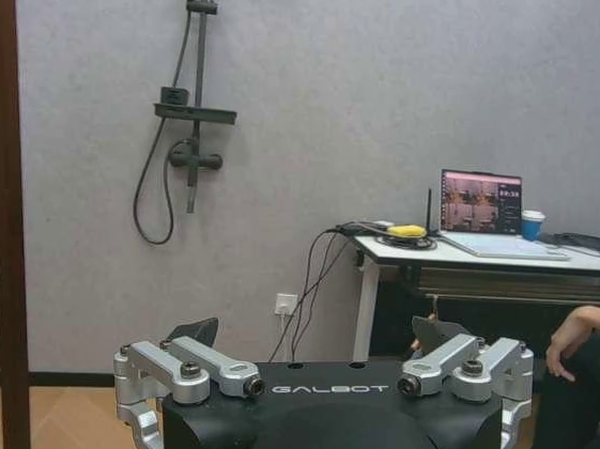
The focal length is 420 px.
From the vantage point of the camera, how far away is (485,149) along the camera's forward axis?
1734 mm

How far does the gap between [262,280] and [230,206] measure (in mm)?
325

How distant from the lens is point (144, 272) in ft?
5.339

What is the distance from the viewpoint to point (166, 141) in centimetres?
155.2

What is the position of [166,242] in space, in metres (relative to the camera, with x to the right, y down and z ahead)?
(-0.514, 0.068, 1.616)

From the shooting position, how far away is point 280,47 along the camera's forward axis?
1.555 meters

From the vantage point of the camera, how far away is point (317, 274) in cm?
171.5

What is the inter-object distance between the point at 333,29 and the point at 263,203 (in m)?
0.700

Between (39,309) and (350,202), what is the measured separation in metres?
1.279

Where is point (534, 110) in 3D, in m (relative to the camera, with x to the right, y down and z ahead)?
(0.958, -0.466, 1.732)

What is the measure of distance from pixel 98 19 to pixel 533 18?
163.2 centimetres

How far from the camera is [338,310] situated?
68.85 inches

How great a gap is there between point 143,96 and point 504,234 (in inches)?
55.93

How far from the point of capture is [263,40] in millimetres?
1542

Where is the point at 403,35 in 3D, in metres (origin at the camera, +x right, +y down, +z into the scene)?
(0.394, -0.718, 1.609)

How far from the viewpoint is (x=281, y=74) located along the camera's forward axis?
1.572 meters

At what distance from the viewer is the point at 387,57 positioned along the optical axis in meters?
1.614

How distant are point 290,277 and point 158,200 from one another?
595 millimetres
